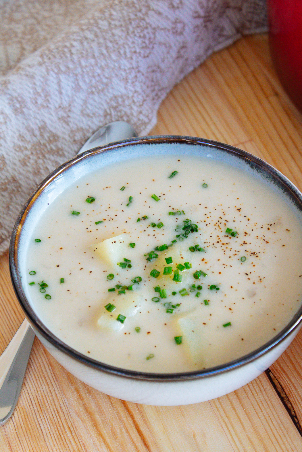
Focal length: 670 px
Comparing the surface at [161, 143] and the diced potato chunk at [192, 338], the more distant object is the surface at [161, 143].
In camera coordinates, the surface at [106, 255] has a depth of 33.5 cm.
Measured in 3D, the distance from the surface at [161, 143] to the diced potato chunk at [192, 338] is 12.2 cm.
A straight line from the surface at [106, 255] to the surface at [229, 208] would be 7.3 cm long.
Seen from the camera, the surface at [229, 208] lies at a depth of 35.8 cm.
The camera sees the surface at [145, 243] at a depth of 34.4 cm.
